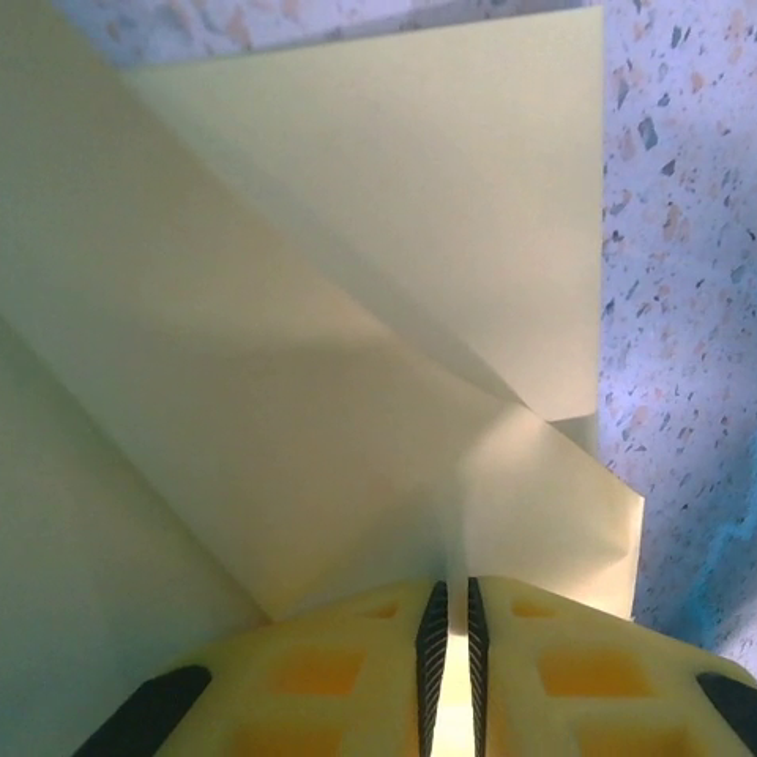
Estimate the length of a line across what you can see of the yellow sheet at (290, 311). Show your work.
Real size ≈ 6.2 cm
Edges: (290, 54), (290, 612)
Size in the image = 612 - 54 = 558 px
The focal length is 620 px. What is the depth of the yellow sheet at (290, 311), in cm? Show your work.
Distance from the camera = focal length · real size / size in the image = 620 · 6.2 / 558 = 6.9 cm
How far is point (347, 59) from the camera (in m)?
0.058
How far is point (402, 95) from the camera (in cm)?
6.2
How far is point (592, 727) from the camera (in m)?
0.055
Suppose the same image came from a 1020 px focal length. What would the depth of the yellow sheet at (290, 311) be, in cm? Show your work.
Distance from the camera = focal length · real size / size in the image = 1020 · 6.2 / 558 = 11.3 cm
